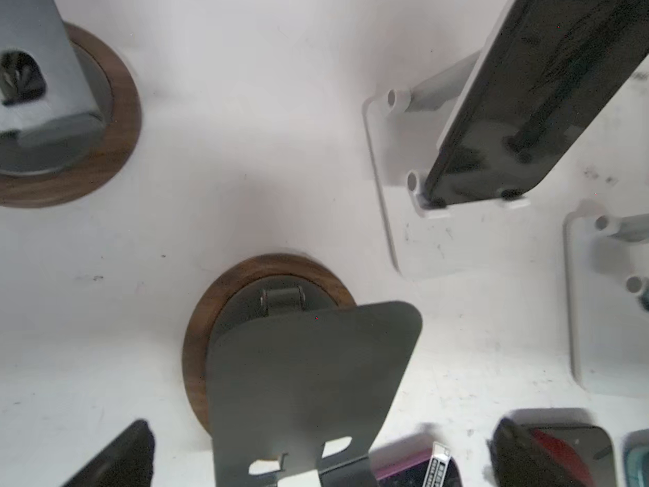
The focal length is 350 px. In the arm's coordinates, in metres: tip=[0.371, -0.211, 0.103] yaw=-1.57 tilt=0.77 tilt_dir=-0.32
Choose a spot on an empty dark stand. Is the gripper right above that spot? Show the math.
Empty dark stand: at (298, 389)
Where the gripper would land: (299, 415)
Gap right in the image ≈ -0.003 m
Gap up in the image ≈ 0.008 m
Image right, in the arm's axes = (cos(yaw), sin(yaw)) = (cos(-1.57), sin(-1.57)) = (0.001, -1.000)
Image up, in the arm's axes = (-sin(yaw), cos(yaw)) = (1.000, 0.001)
Move = gap right · image right + gap up · image up = -0.003 · (0.001, -1.000) + 0.008 · (1.000, 0.001) = (0.008, 0.003) m
Target = tip + move = (0.371, -0.211) + (0.008, 0.003) = (0.379, -0.208) m
Distance to move = √(0.008² + 0.003²) = 0.009 m
Lined up (within 0.02 m)? 0.009 < 0.02, so yes
